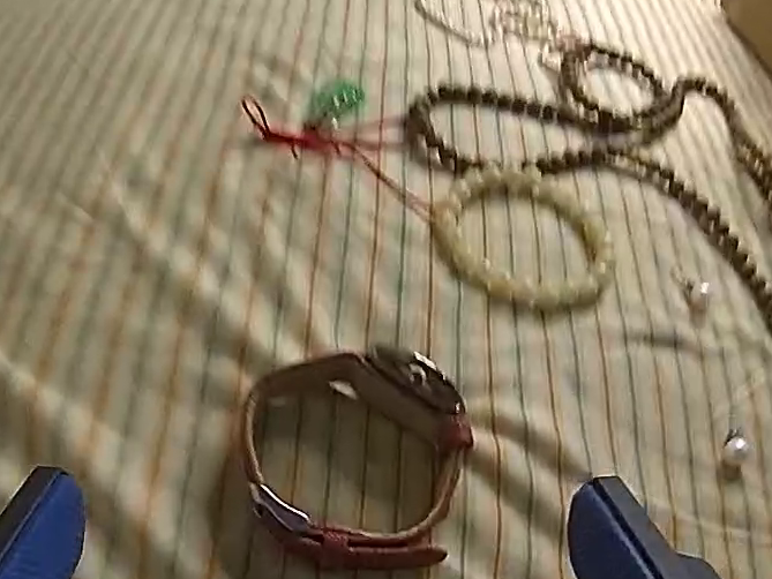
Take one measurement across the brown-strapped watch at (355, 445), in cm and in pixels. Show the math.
True span ≈ 5.5 cm
Endpoints: (355, 353), (355, 568)
Apparent span = 568 - 353 = 215 px
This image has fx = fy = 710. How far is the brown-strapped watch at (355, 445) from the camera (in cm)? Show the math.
Distance from the camera = focal length × true span / apparent span = 710 × 5.5 / 215 = 18.2 cm
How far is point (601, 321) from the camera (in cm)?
21.7
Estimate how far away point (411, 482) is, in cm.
18.4
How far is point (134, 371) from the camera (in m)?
0.194
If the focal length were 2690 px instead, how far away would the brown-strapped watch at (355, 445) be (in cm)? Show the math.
Distance from the camera = focal length × true span / apparent span = 2690 × 5.5 / 215 = 68.8 cm
